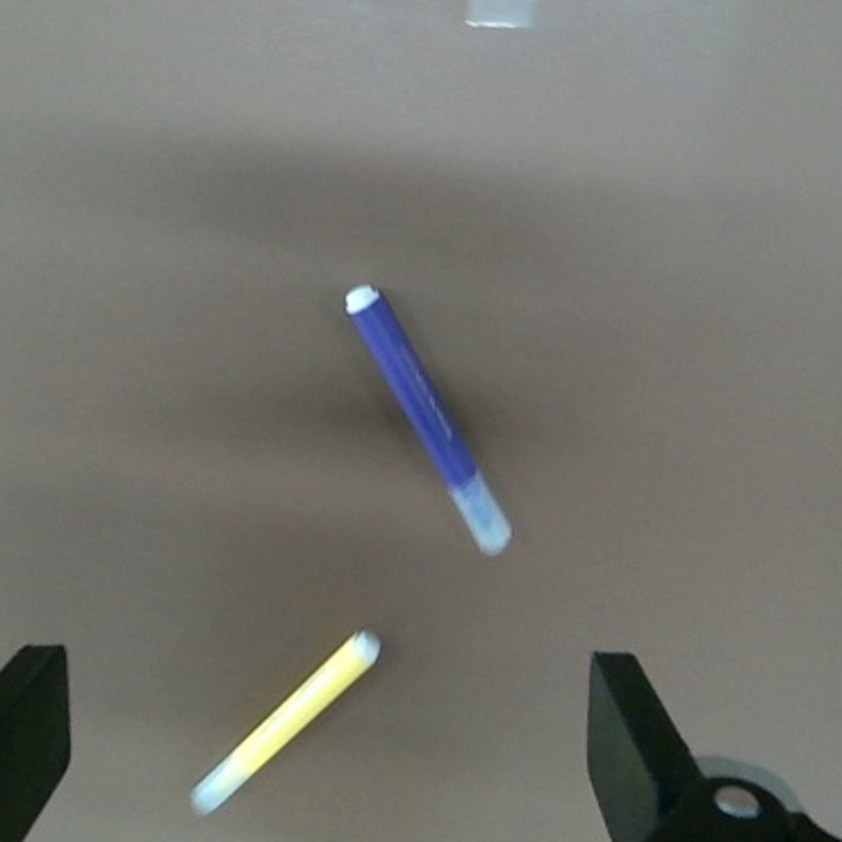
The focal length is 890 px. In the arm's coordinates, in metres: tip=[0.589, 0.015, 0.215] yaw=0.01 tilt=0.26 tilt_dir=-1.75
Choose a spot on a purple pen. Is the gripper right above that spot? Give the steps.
Purple pen: pixel (367, 306)
Where the gripper would land: (386, 313)
Gap right in the picture ≈ -0.008 m
Gap up in the picture ≈ 0.004 m
Picture right, in the arm's axes = (cos(yaw), sin(yaw)) = (cos(0.01), sin(0.01)) = (1.000, 0.010)
Picture up, in the arm's axes = (-sin(yaw), cos(yaw)) = (-0.010, 1.000)
Move = gap right * picture right + gap up * picture up = -0.008 * (1.000, 0.010) + 0.004 * (-0.010, 1.000) = (-0.008, 0.004) m
New position = tip + move = (0.589, 0.015) + (-0.008, 0.004) = (0.581, 0.019) m
Distance to move = sqrt((-0.008)^2 + 0.004^2) = 0.009 m
Lined up (within 0.02 m)? 0.009 < 0.02, so yes
